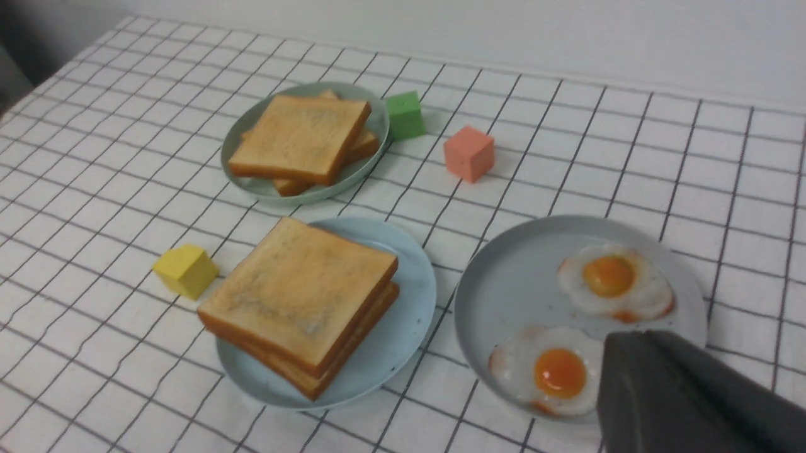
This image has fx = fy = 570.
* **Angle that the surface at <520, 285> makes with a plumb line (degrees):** 89°
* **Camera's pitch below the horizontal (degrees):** 47°
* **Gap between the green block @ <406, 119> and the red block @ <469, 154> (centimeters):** 6.1 cm
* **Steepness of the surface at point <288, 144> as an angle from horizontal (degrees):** 3°
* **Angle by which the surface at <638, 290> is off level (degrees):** 4°
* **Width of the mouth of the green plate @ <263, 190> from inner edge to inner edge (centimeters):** 17.9 cm
